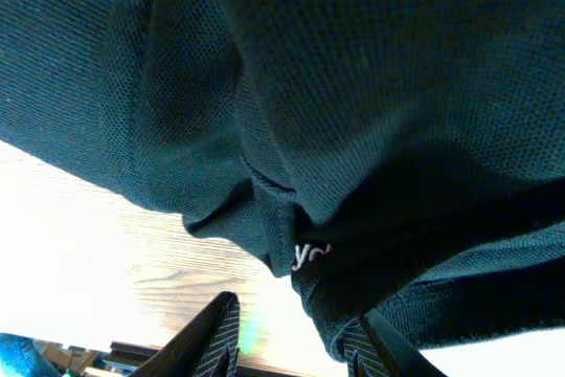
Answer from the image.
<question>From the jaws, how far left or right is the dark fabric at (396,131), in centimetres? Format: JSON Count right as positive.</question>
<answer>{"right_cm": 2}</answer>
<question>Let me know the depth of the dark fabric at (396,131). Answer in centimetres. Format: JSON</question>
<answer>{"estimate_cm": 7}</answer>
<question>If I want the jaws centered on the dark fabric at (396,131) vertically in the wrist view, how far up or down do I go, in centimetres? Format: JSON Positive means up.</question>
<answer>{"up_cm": 5}</answer>
